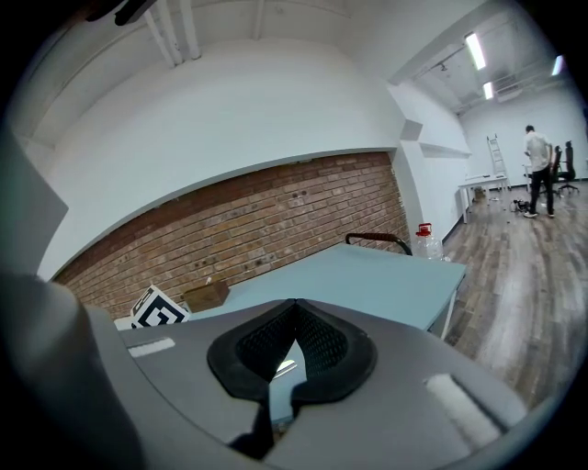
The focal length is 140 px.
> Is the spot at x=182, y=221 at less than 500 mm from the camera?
no
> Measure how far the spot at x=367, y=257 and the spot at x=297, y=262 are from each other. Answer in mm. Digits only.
458
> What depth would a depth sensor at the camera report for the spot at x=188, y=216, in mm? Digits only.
761
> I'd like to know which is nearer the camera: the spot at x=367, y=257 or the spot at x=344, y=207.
spot at x=367, y=257
